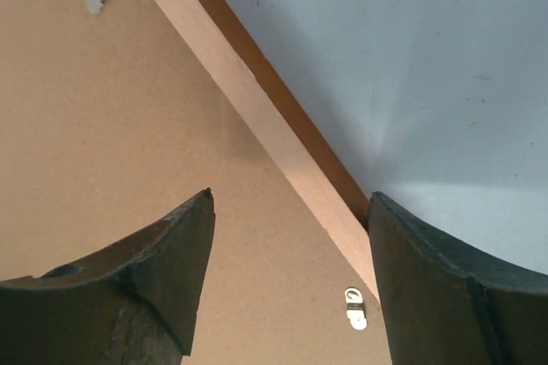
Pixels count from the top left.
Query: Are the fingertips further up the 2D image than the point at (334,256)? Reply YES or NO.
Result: YES.
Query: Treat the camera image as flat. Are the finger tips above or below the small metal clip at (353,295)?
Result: Above.
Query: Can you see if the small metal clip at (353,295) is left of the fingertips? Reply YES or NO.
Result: NO.
